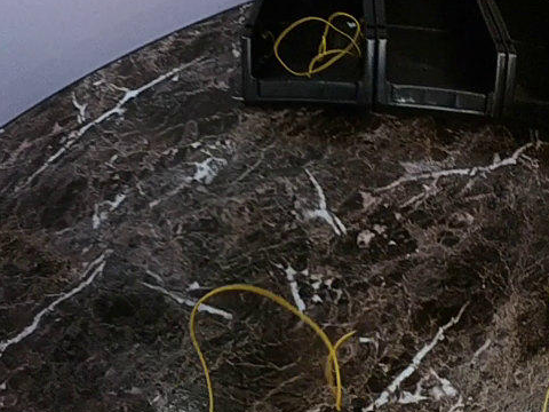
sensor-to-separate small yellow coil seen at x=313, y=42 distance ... 43 centimeters
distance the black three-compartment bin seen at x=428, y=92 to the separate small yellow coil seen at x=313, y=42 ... 16 centimeters
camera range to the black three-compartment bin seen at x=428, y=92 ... 32 centimeters
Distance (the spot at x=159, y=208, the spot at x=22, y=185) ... 20 centimeters
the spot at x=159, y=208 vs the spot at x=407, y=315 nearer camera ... The spot at x=407, y=315
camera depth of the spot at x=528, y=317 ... 26 centimeters
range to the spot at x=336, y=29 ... 43 centimeters
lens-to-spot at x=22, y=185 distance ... 40 centimeters
